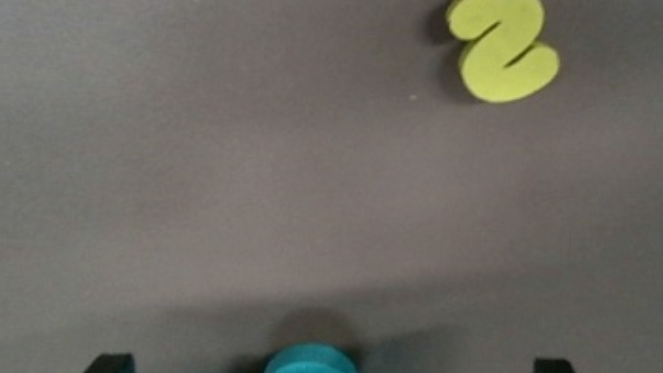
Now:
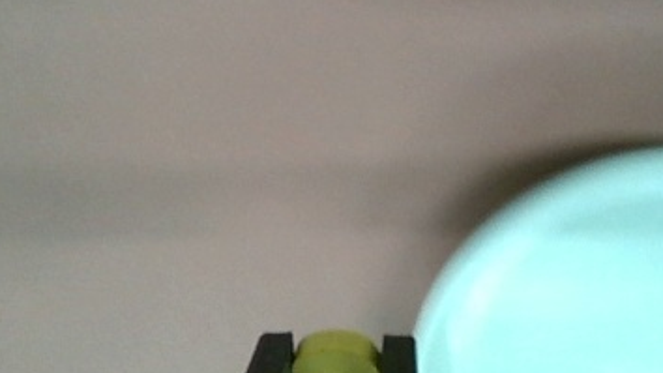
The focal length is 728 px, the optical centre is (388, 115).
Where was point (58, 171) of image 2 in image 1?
[216, 191]
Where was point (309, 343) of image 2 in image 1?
moved
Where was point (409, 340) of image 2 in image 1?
on the gripper
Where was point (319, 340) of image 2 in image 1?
moved
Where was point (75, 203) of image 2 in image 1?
[247, 245]
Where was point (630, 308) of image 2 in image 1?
out of view
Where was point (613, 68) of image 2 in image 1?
out of view
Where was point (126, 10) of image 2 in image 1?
out of view
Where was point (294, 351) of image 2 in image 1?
on the gripper
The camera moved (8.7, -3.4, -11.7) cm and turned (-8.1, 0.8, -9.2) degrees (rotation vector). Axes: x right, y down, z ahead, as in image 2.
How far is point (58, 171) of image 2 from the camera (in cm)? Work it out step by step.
In image 1: (216, 191)
Lens distortion: small
With the camera's turn undone = (216, 191) rotated by (8.1, -0.8, 9.2) degrees = (204, 59)
Disparity in x = 204 - 58 = 146 px
Pixels from centre = 204 - 388 = -184 px
Depth = (focal length * move right - pixels from centre * move ahead) / disparity = (728 * 8.7 - (-184) * (-11.7)) / 146 = (6333.6 - 2152.8) / 146 = 4180.8 / 146 = 28.6 cm
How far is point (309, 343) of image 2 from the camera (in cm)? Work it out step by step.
In image 1: it moved, so can't triangulate
Estimated depth: about 14.3 cm
